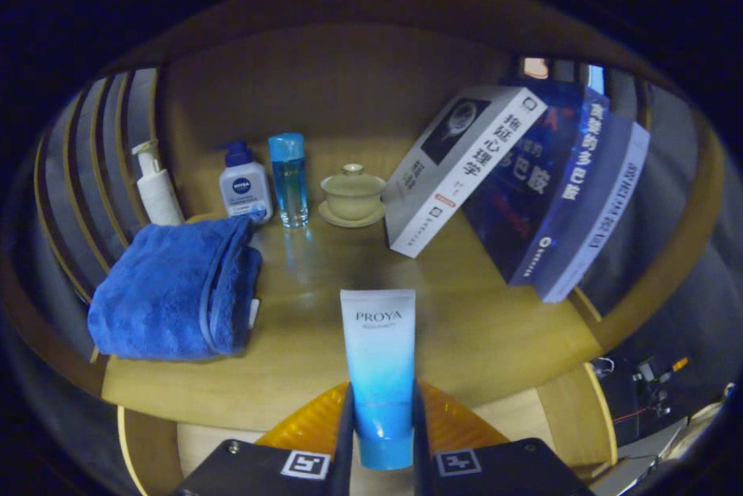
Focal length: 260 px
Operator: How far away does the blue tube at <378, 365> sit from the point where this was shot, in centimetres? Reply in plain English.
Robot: From the viewpoint of this photo, the blue tube at <378, 365> is 12.3cm away.
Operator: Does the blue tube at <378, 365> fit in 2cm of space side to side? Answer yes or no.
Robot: no
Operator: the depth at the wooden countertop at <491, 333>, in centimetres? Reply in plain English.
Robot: Measured from the camera, the wooden countertop at <491, 333> is 22.3cm away.
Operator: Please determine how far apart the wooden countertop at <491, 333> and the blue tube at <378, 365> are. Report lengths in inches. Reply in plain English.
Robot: From the wooden countertop at <491, 333> to the blue tube at <378, 365> it is 5.6in.
